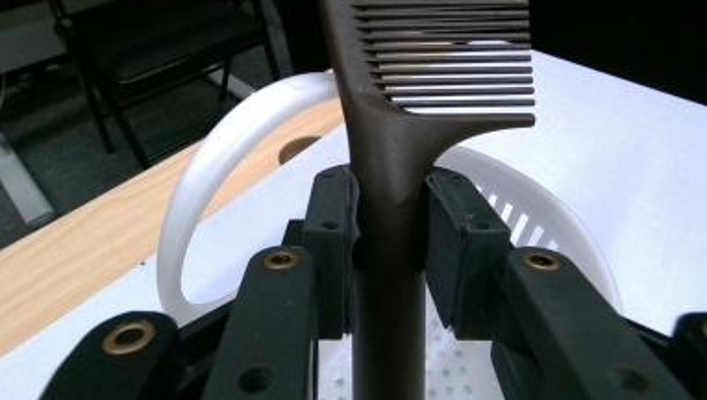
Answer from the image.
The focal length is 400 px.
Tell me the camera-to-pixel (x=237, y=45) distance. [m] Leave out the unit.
0.979
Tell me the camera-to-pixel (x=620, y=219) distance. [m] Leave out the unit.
0.252
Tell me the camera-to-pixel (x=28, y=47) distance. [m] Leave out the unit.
1.208
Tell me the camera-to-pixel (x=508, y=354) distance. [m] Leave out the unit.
0.073
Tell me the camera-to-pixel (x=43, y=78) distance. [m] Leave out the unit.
1.556
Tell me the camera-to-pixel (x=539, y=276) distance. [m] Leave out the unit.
0.068
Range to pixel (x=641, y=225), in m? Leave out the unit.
0.249
